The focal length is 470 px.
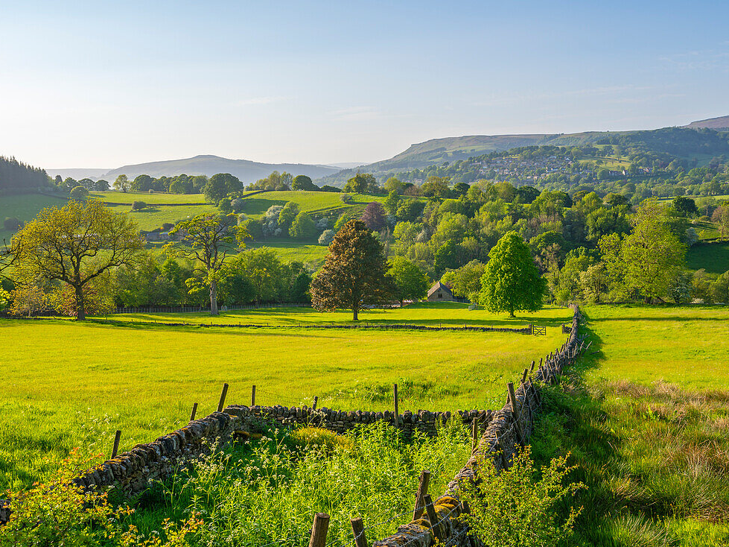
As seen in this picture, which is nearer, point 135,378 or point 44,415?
point 44,415

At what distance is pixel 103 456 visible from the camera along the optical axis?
6.86m

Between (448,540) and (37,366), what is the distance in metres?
28.0

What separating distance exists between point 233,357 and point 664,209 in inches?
2765

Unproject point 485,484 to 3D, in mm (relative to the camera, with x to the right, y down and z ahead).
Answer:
(1586, 2784, 6260)

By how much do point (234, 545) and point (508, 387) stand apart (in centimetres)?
636

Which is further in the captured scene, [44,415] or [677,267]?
[677,267]

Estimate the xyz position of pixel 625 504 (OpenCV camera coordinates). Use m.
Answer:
(4.48, 3.96, 8.22)

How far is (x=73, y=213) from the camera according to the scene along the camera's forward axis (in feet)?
173

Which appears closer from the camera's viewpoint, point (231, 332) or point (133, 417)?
point (133, 417)

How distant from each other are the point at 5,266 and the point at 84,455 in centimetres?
718

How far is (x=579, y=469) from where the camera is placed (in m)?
9.51

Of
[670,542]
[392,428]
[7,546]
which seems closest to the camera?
[7,546]

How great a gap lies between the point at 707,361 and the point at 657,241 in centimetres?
4235

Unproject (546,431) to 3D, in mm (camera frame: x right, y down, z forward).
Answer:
(4361, 3774, 11415)

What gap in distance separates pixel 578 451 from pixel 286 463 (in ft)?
20.5

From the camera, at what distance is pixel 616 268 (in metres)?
66.7

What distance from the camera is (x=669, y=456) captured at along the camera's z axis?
961 cm

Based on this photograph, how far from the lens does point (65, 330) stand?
44566 mm

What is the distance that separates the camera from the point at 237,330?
5009 cm

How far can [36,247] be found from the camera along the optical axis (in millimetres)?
51038

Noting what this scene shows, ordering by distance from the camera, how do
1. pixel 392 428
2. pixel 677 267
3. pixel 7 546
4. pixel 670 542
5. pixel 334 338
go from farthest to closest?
pixel 677 267 → pixel 334 338 → pixel 392 428 → pixel 670 542 → pixel 7 546

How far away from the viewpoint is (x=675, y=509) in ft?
26.0
